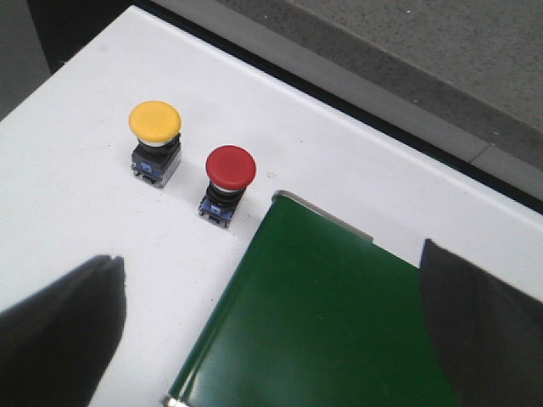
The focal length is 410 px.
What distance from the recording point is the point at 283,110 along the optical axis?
441 mm

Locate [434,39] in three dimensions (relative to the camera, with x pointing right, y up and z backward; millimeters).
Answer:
(155, 138, -399)

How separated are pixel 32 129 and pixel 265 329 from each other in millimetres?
271

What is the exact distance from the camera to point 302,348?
0.866 ft

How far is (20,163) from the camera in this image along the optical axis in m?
0.35

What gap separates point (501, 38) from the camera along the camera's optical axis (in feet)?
1.39

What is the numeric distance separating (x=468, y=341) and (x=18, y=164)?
37.1cm

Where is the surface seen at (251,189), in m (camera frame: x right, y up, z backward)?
(-0.019, -0.005, -0.387)

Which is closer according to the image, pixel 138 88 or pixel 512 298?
pixel 512 298

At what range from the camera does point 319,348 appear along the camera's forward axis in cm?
26.6

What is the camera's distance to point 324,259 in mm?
295

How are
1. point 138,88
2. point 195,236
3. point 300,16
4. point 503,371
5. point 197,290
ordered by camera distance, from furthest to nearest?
point 138,88, point 300,16, point 195,236, point 197,290, point 503,371

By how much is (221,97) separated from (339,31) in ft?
0.44

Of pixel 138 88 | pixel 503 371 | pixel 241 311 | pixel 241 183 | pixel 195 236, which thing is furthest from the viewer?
pixel 138 88

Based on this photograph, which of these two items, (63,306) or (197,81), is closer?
(63,306)

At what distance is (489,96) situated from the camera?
376 millimetres

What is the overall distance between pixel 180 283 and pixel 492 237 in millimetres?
308

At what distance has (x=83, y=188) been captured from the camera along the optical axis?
35.3 centimetres

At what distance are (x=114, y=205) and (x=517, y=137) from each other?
36.4 cm

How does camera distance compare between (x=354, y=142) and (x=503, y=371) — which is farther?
(x=354, y=142)

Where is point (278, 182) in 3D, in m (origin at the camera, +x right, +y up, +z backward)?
(0.006, 0.002, -0.396)

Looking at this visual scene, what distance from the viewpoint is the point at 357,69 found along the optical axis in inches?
15.98

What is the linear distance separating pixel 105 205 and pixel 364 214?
0.23 m
